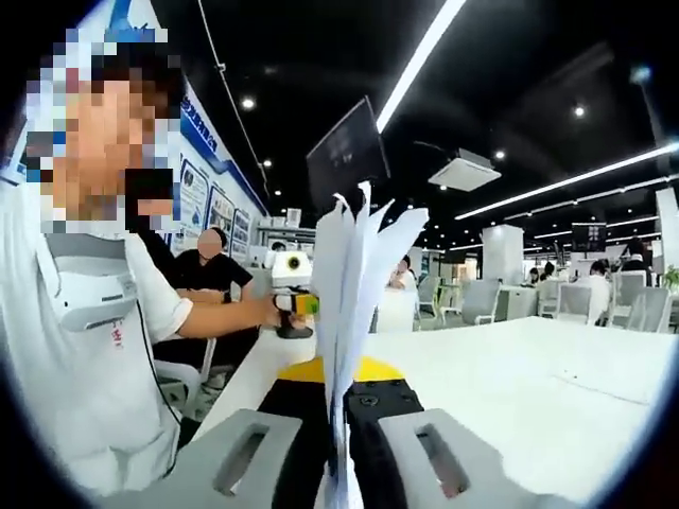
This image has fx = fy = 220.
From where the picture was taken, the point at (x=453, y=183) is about 3308 mm away.
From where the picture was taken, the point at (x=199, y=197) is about 2139 mm away.
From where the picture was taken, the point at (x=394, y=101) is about 1746 mm away.
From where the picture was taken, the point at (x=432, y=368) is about 387 mm away.
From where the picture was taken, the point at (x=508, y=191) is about 3641 mm away.
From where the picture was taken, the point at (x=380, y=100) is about 2173 mm away.
